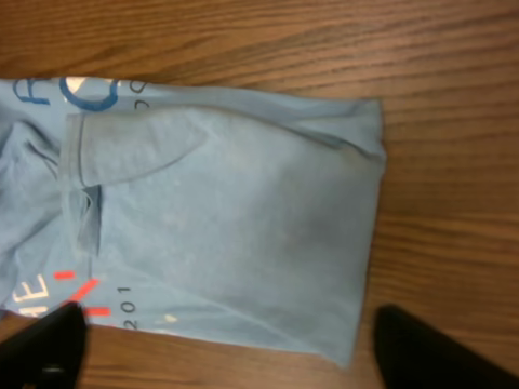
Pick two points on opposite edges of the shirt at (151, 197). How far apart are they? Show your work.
Actual size ≈ 20.7 cm
Edge pixels: (140, 329), (161, 87)
Size in pixels = √((161 - 140)² + (329 - 87)²) = 243 px
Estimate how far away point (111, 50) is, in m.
0.27
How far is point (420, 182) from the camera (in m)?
0.22
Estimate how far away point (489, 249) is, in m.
0.22
